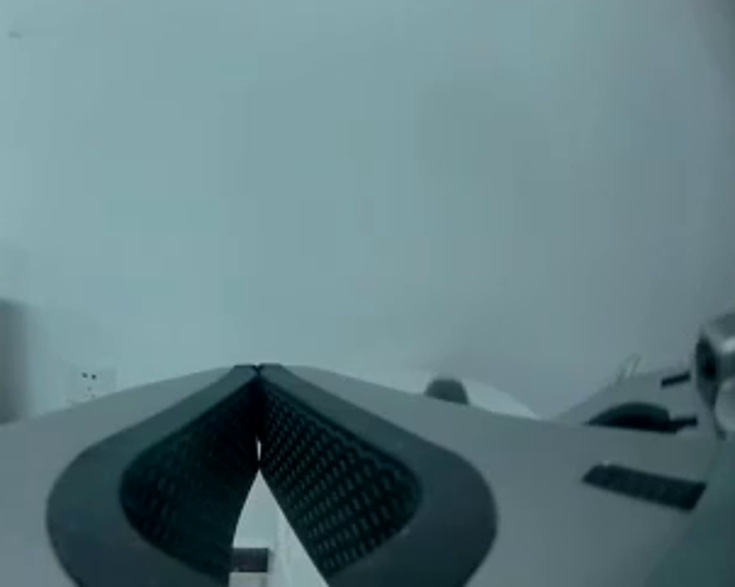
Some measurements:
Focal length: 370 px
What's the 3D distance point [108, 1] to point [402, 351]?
That's roughly 76.0 centimeters.
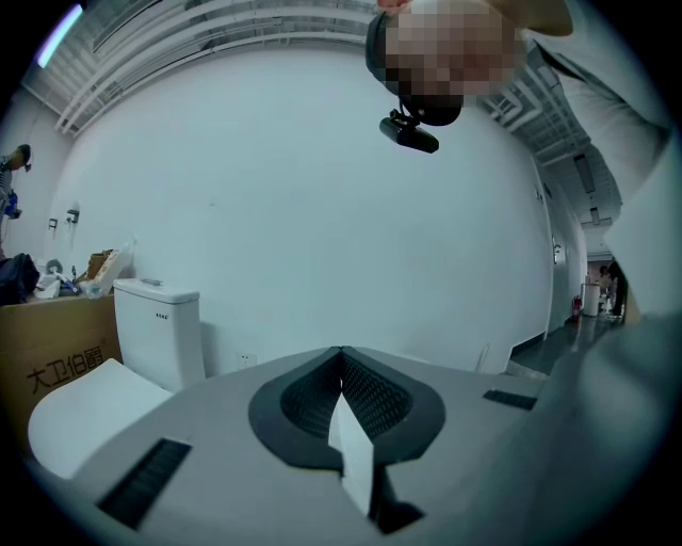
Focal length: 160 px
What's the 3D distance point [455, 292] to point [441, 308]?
That's roughly 10.1 centimeters.
